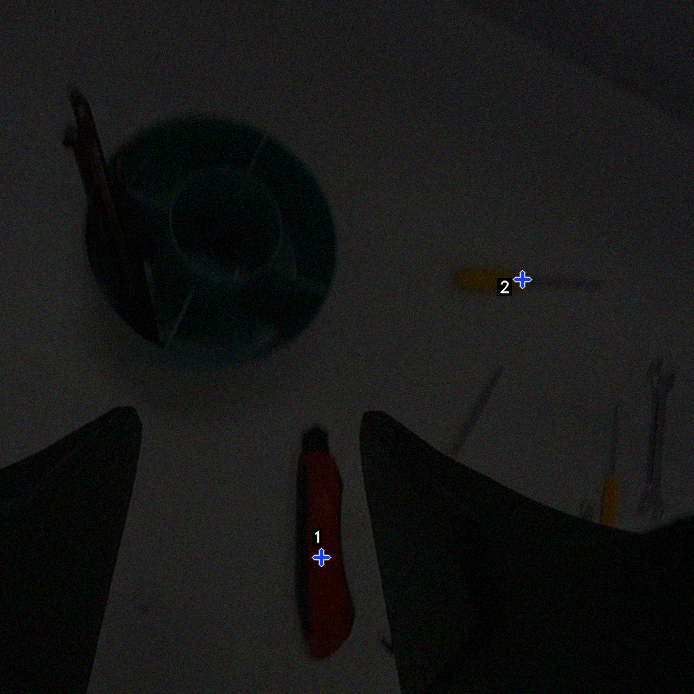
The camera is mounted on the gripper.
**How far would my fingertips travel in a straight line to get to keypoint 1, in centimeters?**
From the fingertips, the distance to keypoint 1 comes to 28 cm.

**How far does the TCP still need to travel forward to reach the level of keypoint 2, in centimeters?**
Moving straight along its axis, the tool tip reaches the level of keypoint 2 after 27 cm.

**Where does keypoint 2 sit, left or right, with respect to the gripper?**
Horizontally, keypoint 2 is offset from the gripper to the right.

